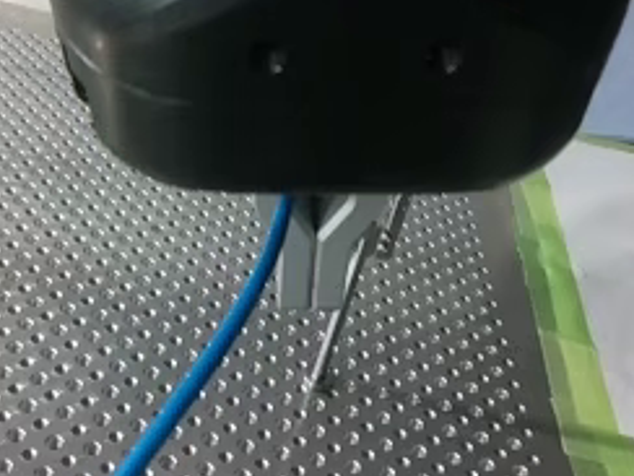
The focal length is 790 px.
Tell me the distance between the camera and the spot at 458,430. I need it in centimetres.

Around 48.0 cm.

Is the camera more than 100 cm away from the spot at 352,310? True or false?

False.

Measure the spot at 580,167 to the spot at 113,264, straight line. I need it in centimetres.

Around 50.5 cm.

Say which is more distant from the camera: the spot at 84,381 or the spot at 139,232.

The spot at 139,232.

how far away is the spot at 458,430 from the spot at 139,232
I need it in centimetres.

Around 25.6 cm.

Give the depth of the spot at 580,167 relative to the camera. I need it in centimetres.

Around 81.9 cm.

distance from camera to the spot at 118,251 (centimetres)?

Around 53.6 cm.

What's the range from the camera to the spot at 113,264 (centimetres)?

Around 52.4 cm.

